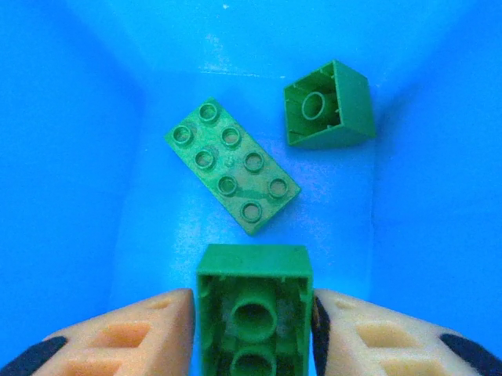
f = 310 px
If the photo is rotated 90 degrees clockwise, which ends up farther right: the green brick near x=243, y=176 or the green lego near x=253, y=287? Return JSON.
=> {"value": "the green brick"}
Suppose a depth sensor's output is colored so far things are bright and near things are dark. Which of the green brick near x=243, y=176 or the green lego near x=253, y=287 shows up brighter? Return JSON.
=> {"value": "the green brick"}
